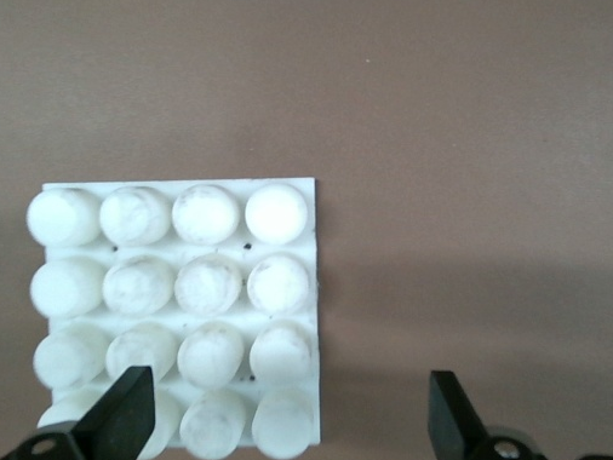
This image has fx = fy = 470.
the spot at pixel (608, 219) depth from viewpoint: 21.5 centimetres
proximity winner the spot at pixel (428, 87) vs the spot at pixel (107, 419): the spot at pixel (107, 419)
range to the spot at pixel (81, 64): 22.3 centimetres
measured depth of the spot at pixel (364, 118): 21.8 centimetres
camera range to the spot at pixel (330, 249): 22.4 centimetres
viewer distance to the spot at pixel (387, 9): 21.3 centimetres
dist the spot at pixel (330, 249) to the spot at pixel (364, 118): 6.4 centimetres
